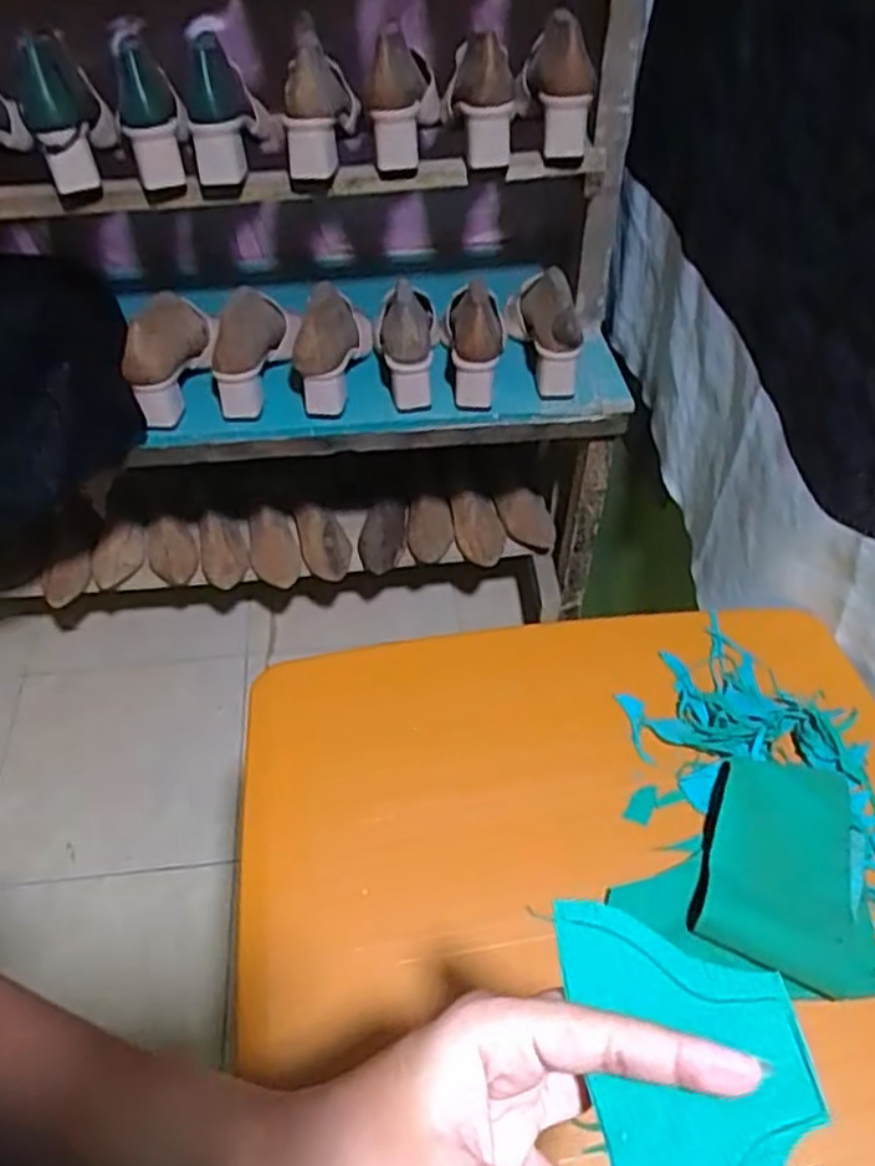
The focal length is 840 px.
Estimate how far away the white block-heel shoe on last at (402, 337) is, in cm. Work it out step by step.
Endpoints: (406, 279), (402, 412)
True size ≈ 17.0 cm
Apparent size = sqrt((406 - 402)^2 + (412 - 279)^2) = 133 px
Distance from the camera = focal length * true size / apparent size = 840 * 17.0 / 133 = 107.4 cm
